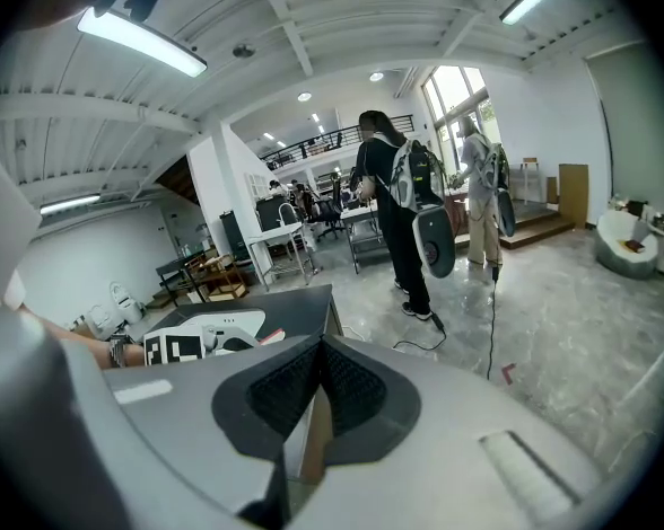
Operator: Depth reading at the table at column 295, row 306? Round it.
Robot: 0.5m
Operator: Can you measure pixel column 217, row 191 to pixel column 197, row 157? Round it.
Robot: 0.8m
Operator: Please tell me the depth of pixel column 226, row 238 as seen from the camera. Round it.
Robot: 2.9m
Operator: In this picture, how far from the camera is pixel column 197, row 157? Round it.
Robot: 2.2m
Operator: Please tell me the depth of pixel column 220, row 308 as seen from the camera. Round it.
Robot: 0.6m
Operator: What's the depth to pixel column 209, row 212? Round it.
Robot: 2.6m
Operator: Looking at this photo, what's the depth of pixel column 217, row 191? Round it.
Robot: 2.7m
